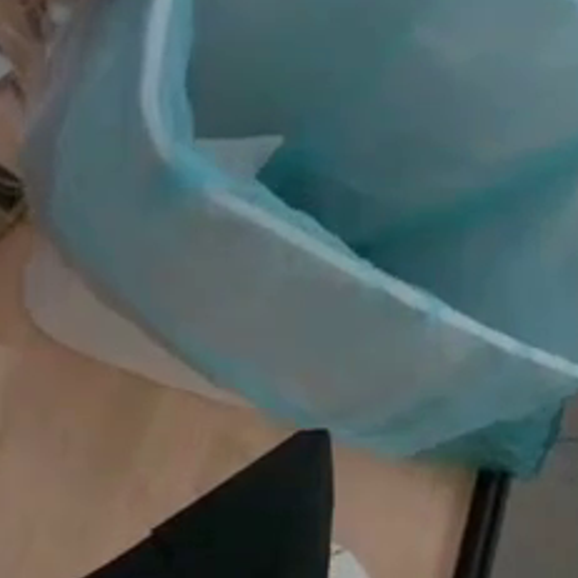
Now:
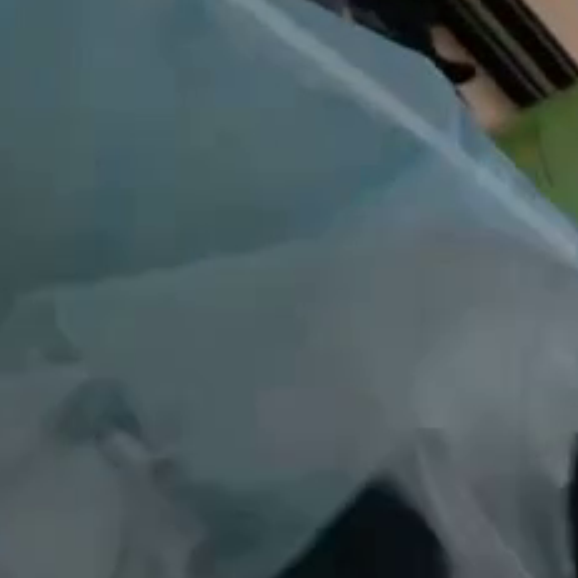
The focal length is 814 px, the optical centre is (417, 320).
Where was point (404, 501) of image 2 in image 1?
on the gripper
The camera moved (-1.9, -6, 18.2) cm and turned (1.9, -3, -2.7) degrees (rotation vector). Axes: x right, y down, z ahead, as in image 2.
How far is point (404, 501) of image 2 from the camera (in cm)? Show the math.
In image 1: it moves with the camera, so can't triangulate
Depth by eye: about 8.2 cm
